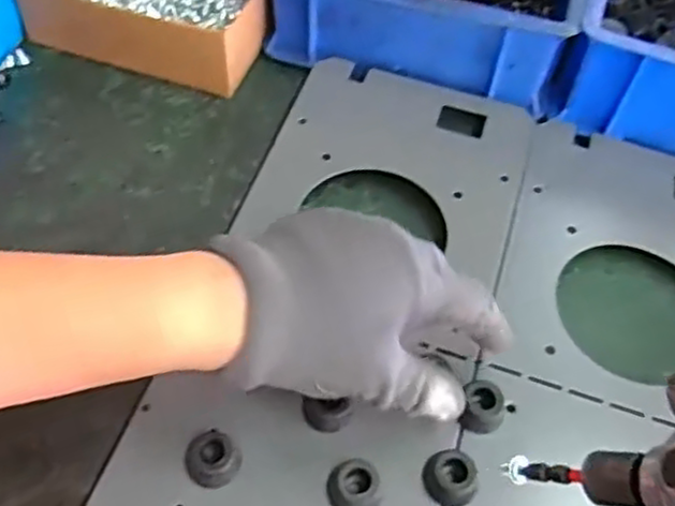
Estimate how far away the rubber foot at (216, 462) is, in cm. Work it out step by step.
Edge pixels: (212, 429), (212, 489)
True span ≈ 2.7 cm
Apparent span = 489 − 429 = 60 px
Focal length ≈ 760 px
Depth = focal length × true span ÷ apparent span = 760 × 2.7 ÷ 60 = 34.2 cm
